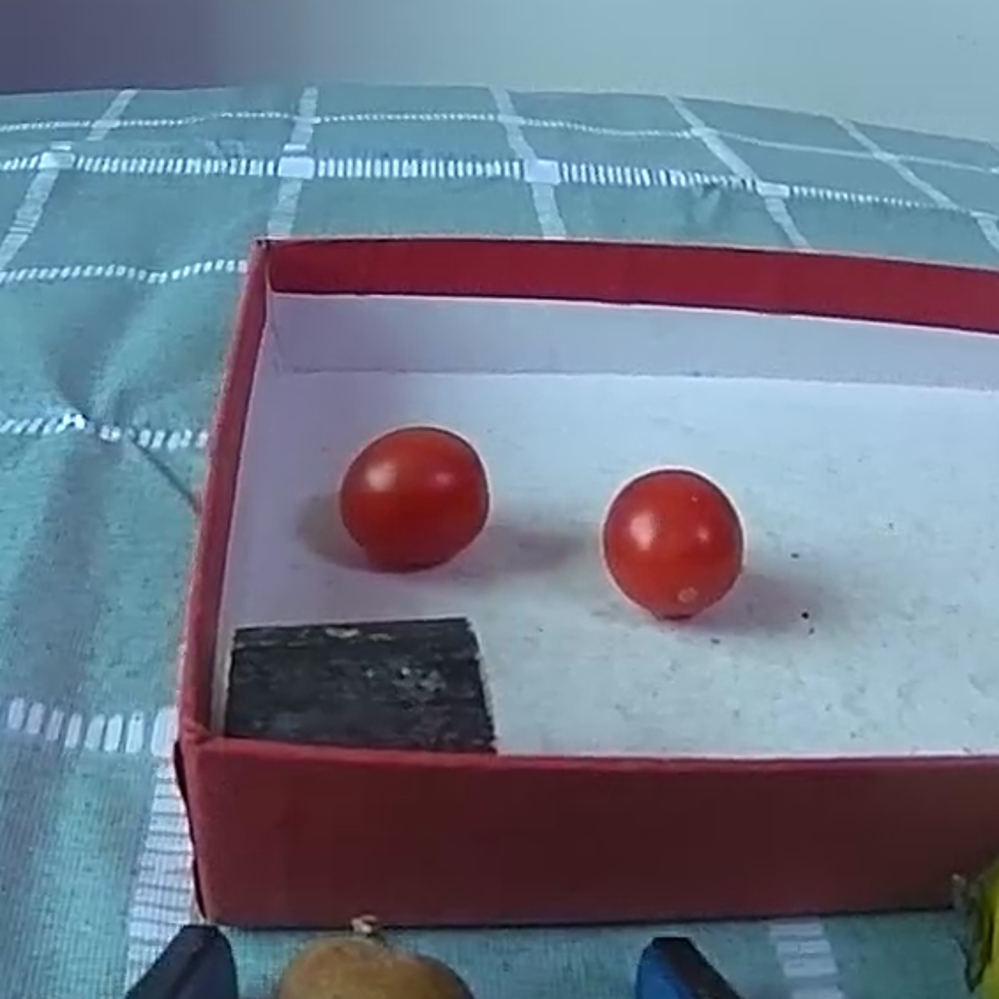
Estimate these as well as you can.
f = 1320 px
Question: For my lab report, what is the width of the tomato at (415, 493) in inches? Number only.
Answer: 1.1

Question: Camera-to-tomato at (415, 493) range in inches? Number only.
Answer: 9.6

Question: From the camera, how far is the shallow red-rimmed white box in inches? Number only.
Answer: 9.7

